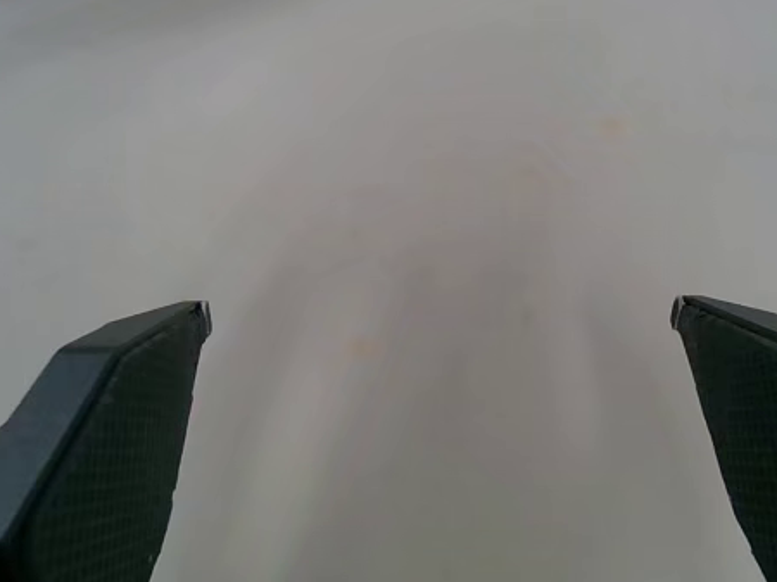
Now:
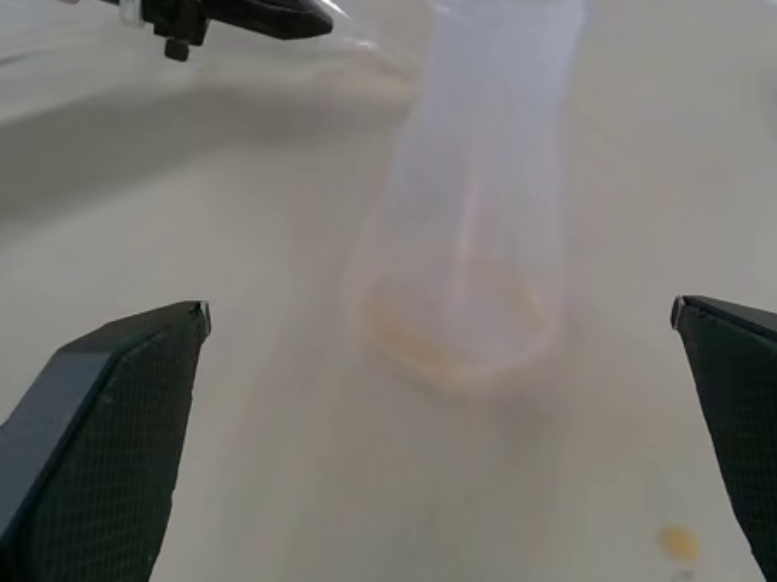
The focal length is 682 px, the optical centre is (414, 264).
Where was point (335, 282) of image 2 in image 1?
[373, 102]
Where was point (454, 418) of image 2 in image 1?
[524, 238]
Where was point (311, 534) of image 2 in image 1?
[352, 361]
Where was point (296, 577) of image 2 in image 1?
[333, 407]
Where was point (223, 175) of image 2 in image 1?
[241, 5]
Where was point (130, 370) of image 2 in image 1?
on the gripper
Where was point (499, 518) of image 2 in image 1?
[587, 344]
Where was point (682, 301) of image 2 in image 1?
on the gripper
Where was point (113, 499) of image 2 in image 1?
on the gripper
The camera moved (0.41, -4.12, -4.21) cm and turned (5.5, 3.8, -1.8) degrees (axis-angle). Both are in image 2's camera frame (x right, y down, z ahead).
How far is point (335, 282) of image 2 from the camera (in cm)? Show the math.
In image 1: (373, 102)
Lens distortion: small
With the camera's turn undone = (373, 102) rotated by (-5.5, -3.8, 1.8) degrees = (333, 167)
Parallax in y = 167 − 282 = -115 px
Pixels from centre = 167 − 264 = -97 px
Depth = (focal length × move down − pixels from centre × move ahead) ÷ parallax = (682 × (-4.12) − (-97) × (-4.21)) ÷ (-115) = (-2809.84 − 408.37) ÷ (-115) = -3218.21 ÷ (-115) = 28.0 cm
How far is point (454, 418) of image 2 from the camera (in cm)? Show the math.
In image 1: (524, 238)
Lens distortion: small
With the camera's turn undone = (524, 238) rotated by (-5.5, -3.8, 1.8) degrees = (478, 306)
Parallax in y = 306 − 418 = -112 px
Pixels from centre = 306 − 264 = 42 px
Depth = (focal length × move down − pixels from centre × move ahead) ÷ parallax = (682 × (-4.12) − 42 × (-4.21)) ÷ (-112) = (-2809.84 − (-176.82)) ÷ (-112) = -2633.02 ÷ (-112) = 23.5 cm
